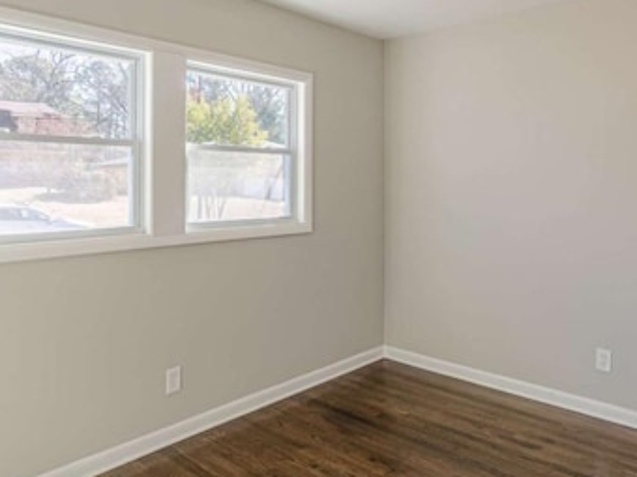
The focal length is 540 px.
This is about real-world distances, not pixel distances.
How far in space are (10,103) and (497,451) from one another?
2.93 meters

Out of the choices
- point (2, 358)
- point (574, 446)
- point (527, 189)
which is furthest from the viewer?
point (527, 189)

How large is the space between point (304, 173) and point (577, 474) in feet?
7.64

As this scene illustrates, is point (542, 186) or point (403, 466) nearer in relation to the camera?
point (403, 466)

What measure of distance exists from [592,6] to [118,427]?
356 centimetres

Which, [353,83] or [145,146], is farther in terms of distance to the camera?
[353,83]

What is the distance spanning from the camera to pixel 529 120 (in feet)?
11.2

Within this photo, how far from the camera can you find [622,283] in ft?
10.2

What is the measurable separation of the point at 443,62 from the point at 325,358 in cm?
232

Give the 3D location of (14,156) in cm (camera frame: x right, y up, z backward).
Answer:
(-135, 38, -245)

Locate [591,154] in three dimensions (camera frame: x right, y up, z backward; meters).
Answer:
(1.68, 0.52, -3.15)

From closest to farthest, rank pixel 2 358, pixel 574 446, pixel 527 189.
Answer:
pixel 2 358
pixel 574 446
pixel 527 189

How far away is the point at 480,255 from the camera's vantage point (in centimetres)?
376

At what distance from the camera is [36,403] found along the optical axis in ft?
8.47

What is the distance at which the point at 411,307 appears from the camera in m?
4.22

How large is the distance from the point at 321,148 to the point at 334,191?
34 centimetres

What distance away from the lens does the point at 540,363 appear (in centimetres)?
352

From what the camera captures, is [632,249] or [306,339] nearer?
[632,249]

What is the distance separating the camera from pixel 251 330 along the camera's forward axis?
3444mm

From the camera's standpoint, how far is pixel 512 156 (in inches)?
138

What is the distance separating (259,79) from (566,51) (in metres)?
1.96

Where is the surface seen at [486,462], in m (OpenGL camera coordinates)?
(0.86, -1.12, -2.79)

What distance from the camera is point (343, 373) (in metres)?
4.07
